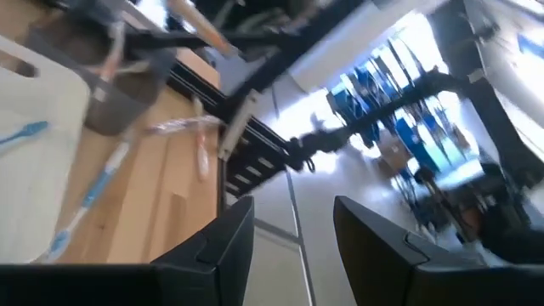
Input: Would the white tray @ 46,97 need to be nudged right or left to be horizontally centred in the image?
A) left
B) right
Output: B
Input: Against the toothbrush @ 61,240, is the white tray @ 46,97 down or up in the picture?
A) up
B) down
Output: A
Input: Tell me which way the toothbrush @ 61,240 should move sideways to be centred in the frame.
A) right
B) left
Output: A
